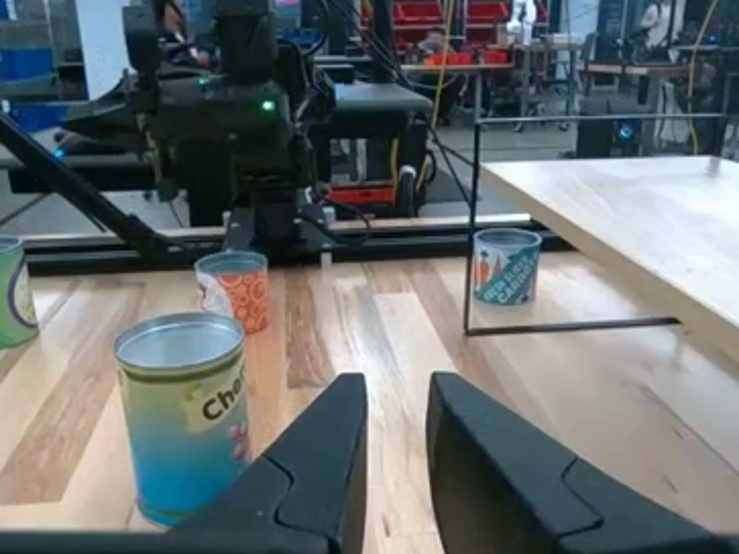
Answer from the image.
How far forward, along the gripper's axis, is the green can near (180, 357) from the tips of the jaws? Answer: About 202 mm, forward only.
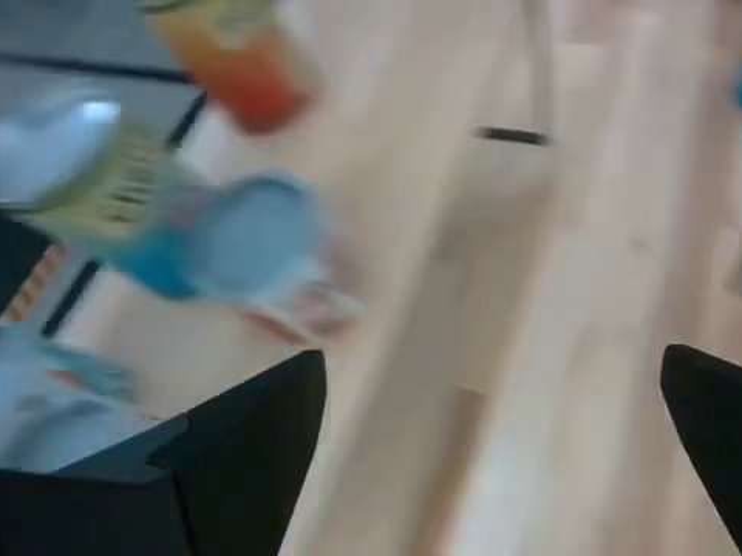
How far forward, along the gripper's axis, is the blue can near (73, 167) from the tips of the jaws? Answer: About 101 mm, forward only.
